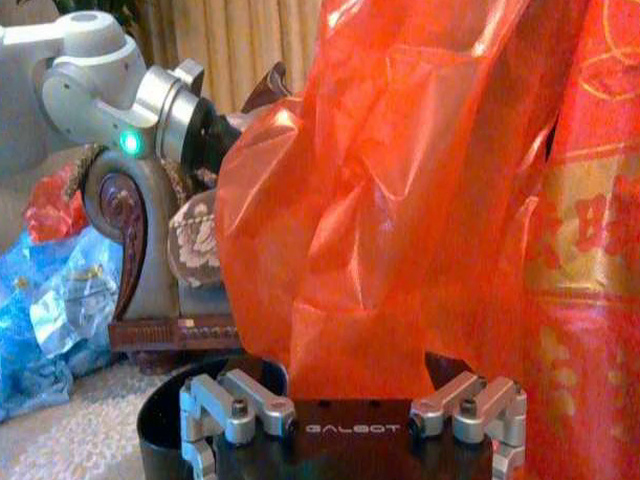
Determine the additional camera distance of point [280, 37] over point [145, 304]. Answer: roughly 123.1 centimetres
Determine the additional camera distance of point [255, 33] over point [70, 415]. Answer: roughly 135.6 centimetres
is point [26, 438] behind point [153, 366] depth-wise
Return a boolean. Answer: false
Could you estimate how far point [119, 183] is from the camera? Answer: roughly 109.1 centimetres
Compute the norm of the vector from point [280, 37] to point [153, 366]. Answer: roughly 184.1 centimetres
